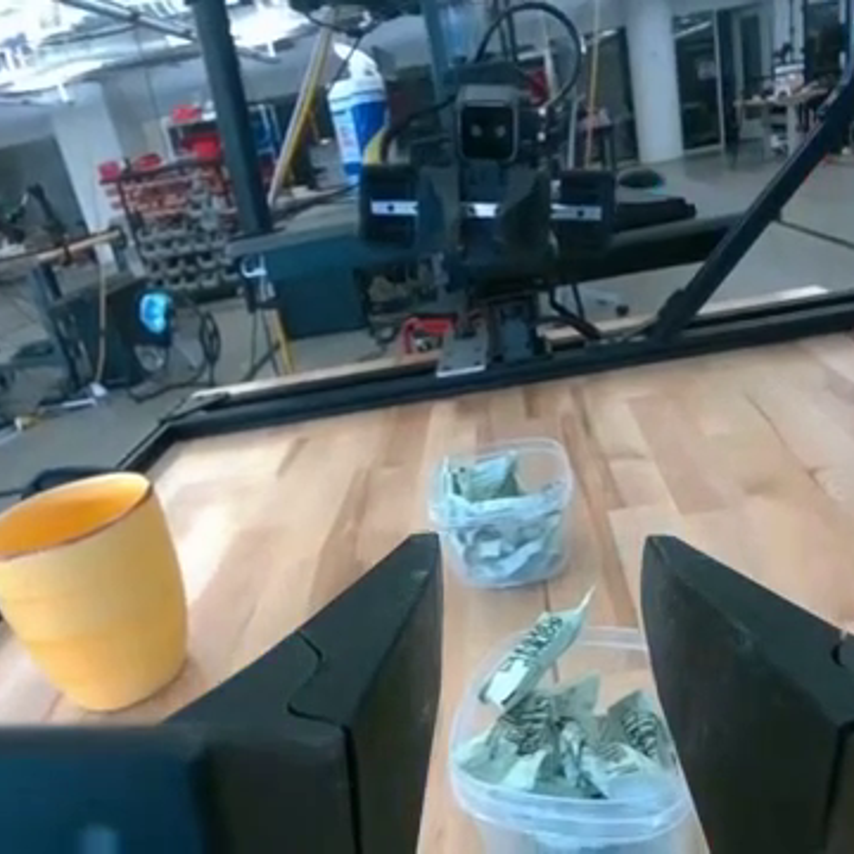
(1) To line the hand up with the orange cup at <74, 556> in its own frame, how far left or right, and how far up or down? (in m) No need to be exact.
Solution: left 0.18 and down 0.10
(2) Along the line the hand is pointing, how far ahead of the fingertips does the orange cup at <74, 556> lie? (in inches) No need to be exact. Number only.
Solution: 7
